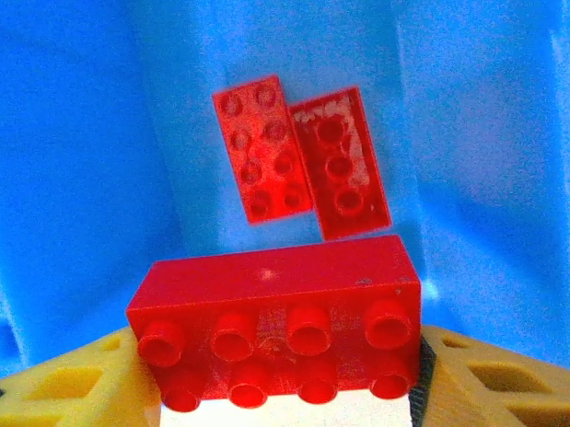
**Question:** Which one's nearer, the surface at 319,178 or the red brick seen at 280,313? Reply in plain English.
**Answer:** Should be the red brick seen at 280,313.

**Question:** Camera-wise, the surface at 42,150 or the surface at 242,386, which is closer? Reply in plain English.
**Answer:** That would be the surface at 242,386.

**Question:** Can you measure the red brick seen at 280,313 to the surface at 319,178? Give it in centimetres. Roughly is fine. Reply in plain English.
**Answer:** Around 10 cm.

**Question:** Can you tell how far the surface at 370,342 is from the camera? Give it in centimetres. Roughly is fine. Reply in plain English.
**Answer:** Looks like 7 cm.

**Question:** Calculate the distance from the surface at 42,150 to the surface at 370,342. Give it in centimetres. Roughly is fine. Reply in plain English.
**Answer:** 12 cm or so.

